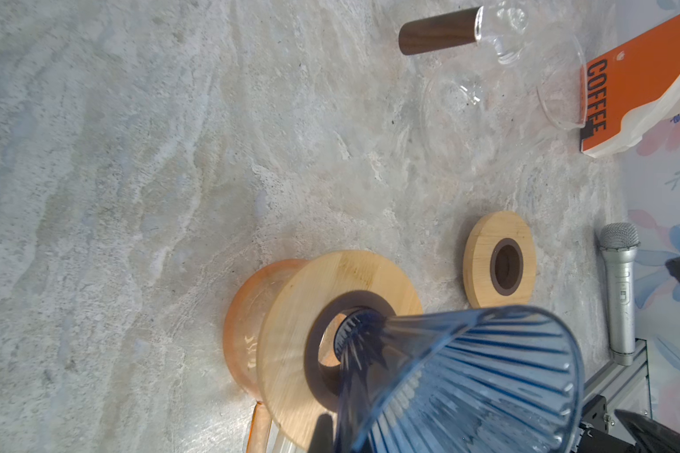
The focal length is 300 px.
**Question:** Moving the brown handle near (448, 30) and the microphone only sideways so that one eclipses the other as seen from the camera, which does the eclipsing, the brown handle or the microphone?
**Answer:** the brown handle

**Question:** Put a dot at the midpoint of the brown handle and the microphone: is the brown handle to the dot's right or left?
**Answer:** left

**Question:** Suppose you list the objects from nearest to farthest relative to the camera. Is the microphone listed later than the brown handle?
**Answer:** yes

**Question:** Tap the brown handle on its side farthest from the microphone. Does it scoot left or right as the camera sees it?
**Answer:** right

